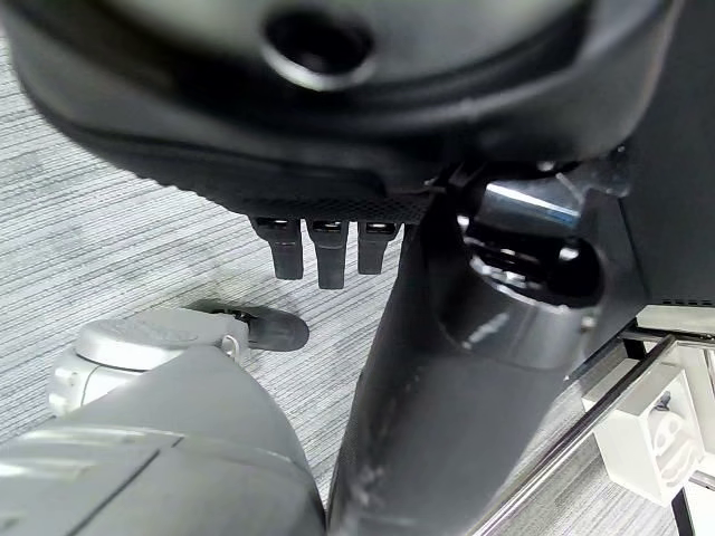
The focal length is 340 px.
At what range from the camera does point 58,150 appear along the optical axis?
52.6cm

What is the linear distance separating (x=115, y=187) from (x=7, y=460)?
1.973 ft

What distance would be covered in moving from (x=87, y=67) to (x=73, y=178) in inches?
26.05

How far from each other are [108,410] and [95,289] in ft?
1.817

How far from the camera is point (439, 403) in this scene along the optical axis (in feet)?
0.237

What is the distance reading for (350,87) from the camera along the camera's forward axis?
5.2 cm

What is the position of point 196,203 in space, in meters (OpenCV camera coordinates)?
(-0.308, -0.133, 0.594)

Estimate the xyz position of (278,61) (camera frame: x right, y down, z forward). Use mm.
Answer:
(-14, -32, 50)

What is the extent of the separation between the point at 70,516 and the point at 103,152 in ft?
0.262

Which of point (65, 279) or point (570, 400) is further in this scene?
point (570, 400)

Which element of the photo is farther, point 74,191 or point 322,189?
point 74,191

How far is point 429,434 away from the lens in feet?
0.251

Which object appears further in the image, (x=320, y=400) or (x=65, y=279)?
(x=320, y=400)

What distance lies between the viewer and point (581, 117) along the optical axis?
56mm

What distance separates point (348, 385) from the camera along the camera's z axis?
2.338 ft

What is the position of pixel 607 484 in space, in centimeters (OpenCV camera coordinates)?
(70.2, 61.3, 102.1)

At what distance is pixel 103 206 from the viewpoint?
0.549 meters

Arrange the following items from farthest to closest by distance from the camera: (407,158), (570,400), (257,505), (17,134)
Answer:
(570,400), (17,134), (257,505), (407,158)

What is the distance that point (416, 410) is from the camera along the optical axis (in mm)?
76

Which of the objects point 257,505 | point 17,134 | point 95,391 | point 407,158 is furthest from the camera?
point 17,134

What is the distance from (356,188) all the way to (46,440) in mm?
116

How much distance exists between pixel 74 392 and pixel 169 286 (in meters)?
0.389

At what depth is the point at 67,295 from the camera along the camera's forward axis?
1.756ft
